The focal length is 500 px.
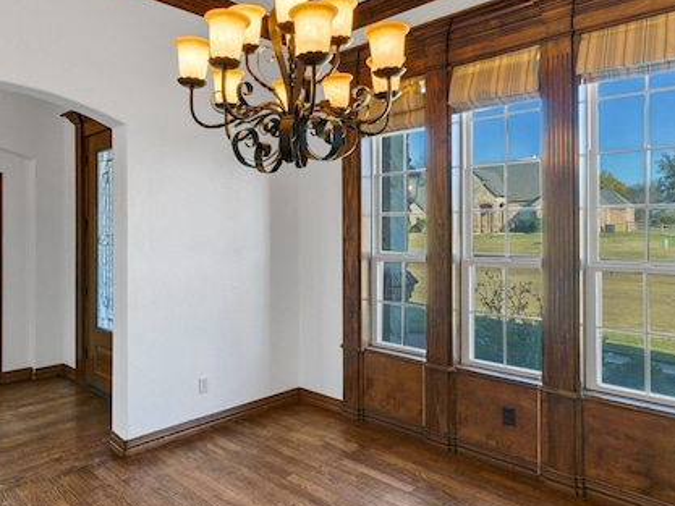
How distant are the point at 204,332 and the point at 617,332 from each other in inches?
110

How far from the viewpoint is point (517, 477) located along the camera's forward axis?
3.47 m

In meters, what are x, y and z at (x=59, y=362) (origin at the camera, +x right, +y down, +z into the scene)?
(-3.13, 1.24, 5.30)

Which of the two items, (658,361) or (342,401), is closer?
(658,361)

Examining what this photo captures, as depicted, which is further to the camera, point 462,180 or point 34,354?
point 34,354

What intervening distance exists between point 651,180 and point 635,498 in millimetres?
1784

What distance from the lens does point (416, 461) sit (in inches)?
142

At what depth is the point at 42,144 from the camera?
5075 millimetres

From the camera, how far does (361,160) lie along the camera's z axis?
419cm

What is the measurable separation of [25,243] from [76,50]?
294cm

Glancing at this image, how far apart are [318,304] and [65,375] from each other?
3.05m

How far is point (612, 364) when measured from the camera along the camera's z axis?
327 centimetres

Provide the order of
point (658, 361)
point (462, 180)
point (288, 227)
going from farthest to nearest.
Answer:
point (288, 227) > point (462, 180) > point (658, 361)

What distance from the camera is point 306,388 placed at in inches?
185

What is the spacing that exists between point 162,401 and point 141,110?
2154mm

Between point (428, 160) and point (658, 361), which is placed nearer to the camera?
point (658, 361)

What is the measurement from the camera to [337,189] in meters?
4.36

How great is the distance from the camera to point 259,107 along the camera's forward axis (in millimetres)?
2166

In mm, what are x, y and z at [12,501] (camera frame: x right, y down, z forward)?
(-1906, 1460, 2771)

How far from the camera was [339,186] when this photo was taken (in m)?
4.34

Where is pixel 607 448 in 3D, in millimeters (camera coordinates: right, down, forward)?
(1533, 1122, 3186)

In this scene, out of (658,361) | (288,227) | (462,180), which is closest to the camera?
(658,361)

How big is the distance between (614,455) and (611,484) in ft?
0.55
